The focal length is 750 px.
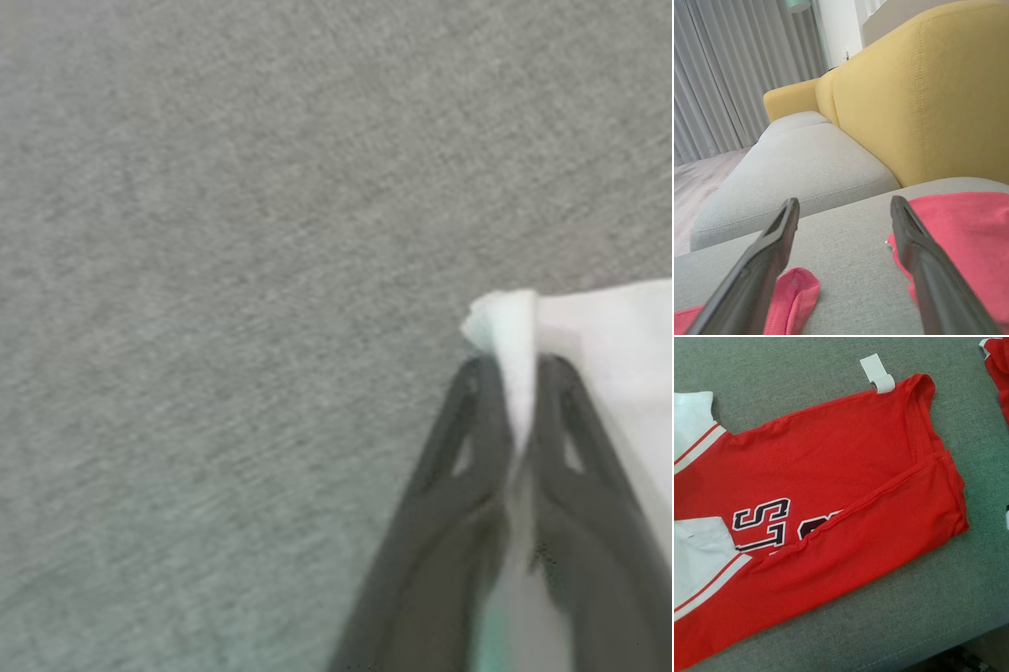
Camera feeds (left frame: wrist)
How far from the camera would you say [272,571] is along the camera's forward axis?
0.353 ft

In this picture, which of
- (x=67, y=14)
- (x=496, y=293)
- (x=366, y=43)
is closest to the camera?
(x=496, y=293)

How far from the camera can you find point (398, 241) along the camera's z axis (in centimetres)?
11.5

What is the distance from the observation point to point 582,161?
0.356ft

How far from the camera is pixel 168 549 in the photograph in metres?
0.113

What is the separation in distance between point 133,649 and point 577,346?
0.074m

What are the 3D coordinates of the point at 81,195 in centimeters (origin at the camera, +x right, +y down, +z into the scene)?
(-4.1, -2.4, 13.6)

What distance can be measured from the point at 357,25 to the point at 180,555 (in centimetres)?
9.0

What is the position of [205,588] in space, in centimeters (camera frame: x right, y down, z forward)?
(-1.7, 3.5, 11.0)

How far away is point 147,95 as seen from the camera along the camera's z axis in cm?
13.9

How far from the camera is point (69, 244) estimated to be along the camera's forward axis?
13.3cm

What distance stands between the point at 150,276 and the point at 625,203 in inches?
2.95

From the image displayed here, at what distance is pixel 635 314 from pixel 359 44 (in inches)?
2.62

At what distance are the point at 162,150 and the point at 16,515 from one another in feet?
0.201

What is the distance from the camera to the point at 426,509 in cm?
7.7

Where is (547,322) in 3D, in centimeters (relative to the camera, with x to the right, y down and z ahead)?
(2.9, -0.2, 10.2)

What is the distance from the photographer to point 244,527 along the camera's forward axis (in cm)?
11.0

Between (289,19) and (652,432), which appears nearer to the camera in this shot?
(652,432)

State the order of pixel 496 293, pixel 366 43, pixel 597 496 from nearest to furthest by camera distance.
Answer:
pixel 597 496
pixel 496 293
pixel 366 43

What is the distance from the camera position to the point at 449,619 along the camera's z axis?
67 millimetres

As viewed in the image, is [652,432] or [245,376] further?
[245,376]

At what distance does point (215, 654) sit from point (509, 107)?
0.297 ft

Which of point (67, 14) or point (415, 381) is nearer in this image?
point (415, 381)
